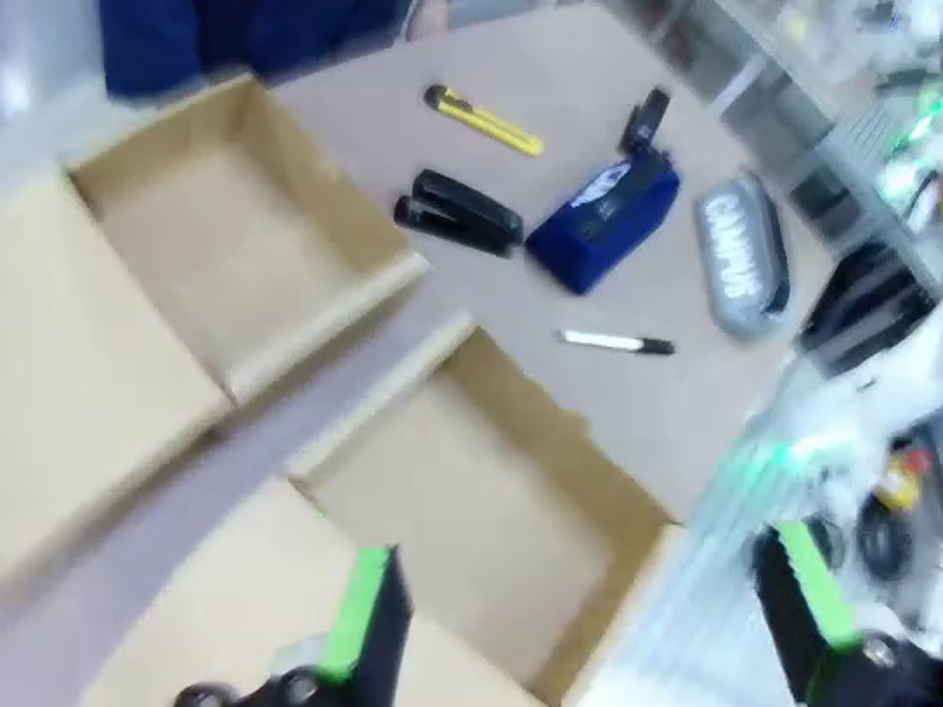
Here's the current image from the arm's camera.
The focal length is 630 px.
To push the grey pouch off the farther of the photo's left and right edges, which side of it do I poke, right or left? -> right
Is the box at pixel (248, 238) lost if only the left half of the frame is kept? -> no
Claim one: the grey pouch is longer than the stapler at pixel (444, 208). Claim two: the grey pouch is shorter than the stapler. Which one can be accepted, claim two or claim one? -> claim one
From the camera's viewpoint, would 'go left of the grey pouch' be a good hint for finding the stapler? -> yes
